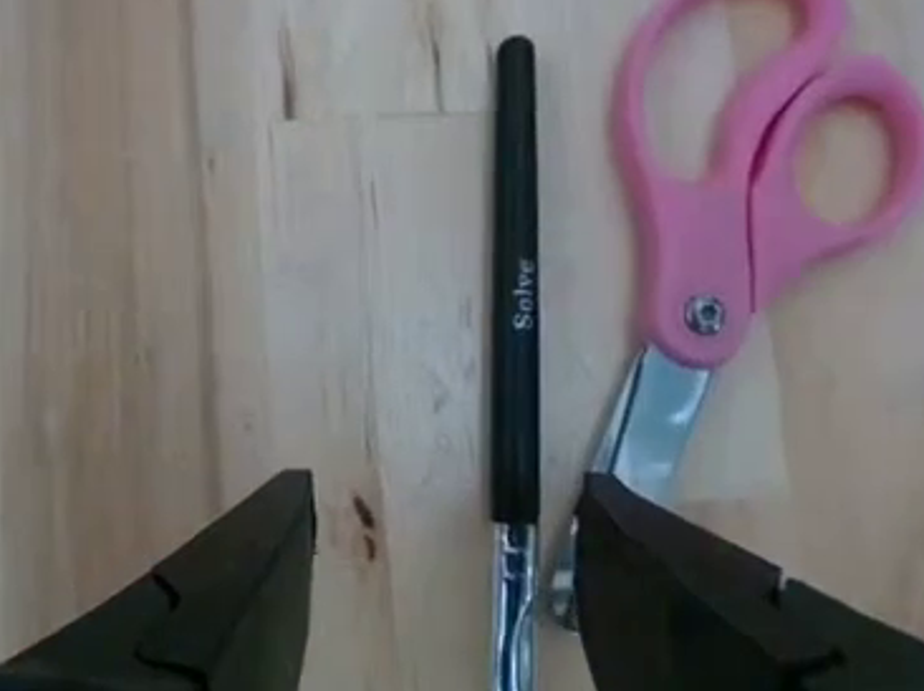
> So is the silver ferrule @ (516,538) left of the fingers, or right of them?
Right.
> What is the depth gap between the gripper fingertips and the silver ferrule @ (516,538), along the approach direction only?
18 mm.
